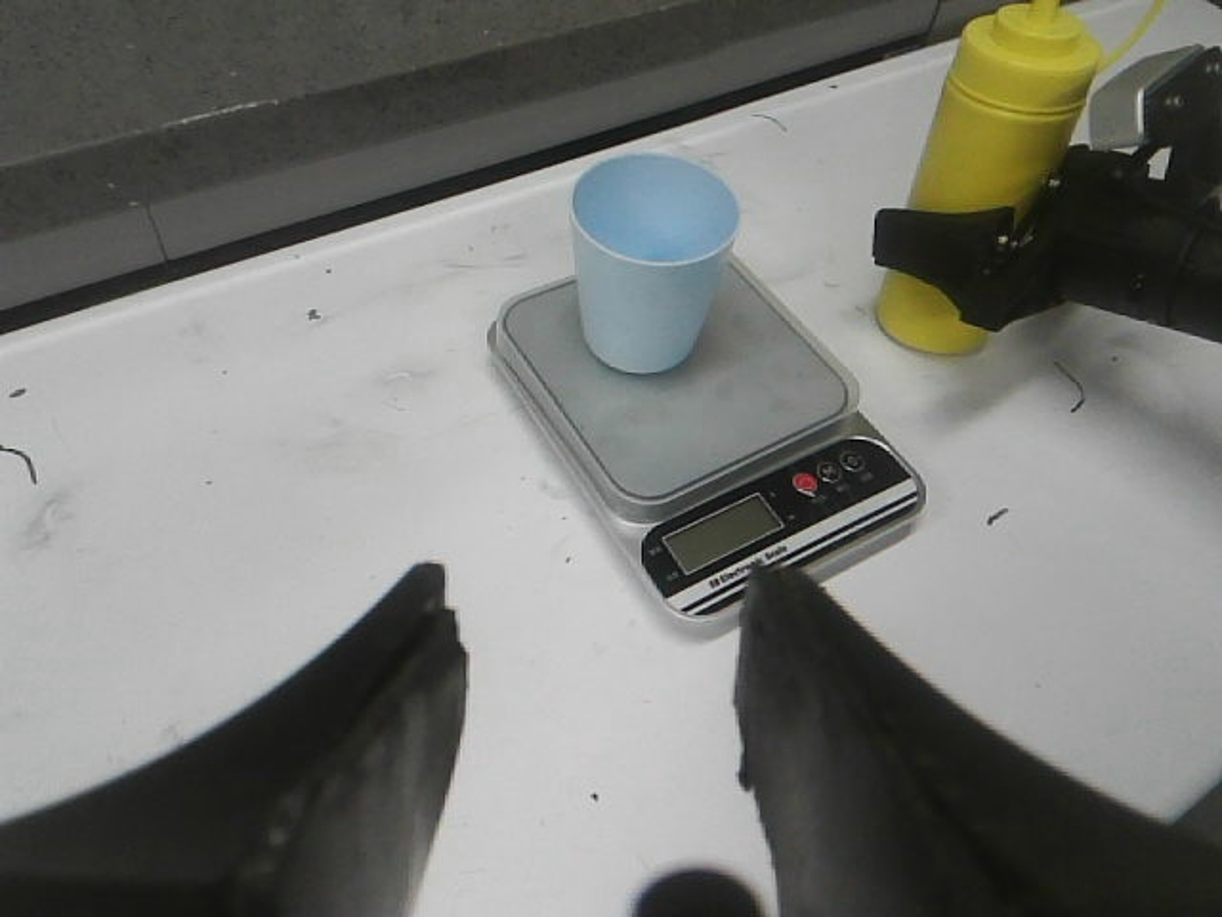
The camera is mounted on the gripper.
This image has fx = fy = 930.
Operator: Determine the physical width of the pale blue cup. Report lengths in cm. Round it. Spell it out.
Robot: Six centimetres
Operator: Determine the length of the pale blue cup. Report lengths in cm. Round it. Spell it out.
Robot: Ten centimetres
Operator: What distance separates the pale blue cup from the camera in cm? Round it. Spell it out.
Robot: Forty-four centimetres
